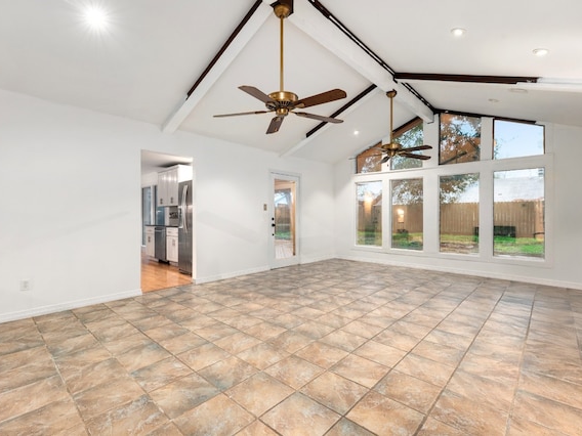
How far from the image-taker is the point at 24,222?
3.48 m

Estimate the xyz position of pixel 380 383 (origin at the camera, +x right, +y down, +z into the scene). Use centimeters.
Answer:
(66, 123, 227)

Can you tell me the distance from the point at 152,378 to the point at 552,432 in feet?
8.64

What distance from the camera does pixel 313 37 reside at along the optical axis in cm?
352

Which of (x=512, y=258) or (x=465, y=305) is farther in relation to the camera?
(x=512, y=258)

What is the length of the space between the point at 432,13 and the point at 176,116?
339 centimetres

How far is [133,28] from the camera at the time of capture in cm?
297

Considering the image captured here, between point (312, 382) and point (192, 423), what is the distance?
2.90ft

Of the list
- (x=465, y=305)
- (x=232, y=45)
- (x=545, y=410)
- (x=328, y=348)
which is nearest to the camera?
(x=545, y=410)

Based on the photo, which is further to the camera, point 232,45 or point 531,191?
point 531,191

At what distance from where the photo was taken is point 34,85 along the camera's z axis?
3391mm

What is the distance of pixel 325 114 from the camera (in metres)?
5.64

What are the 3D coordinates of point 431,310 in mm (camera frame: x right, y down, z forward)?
(1808, 1196, 3943)

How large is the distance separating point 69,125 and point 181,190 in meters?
2.63

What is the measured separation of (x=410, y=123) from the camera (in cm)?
700

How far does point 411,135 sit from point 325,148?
6.49ft

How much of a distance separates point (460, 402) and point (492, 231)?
492 cm

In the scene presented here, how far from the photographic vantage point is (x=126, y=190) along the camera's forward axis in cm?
436

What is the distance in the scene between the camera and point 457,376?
2395 millimetres

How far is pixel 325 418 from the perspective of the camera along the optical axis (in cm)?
187

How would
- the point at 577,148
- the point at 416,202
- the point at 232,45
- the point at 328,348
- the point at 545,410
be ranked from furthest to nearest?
the point at 416,202 > the point at 577,148 > the point at 232,45 > the point at 328,348 > the point at 545,410

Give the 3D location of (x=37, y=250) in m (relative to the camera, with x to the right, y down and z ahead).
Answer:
(-3.11, 0.40, 3.58)

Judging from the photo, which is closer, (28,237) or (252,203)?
(28,237)
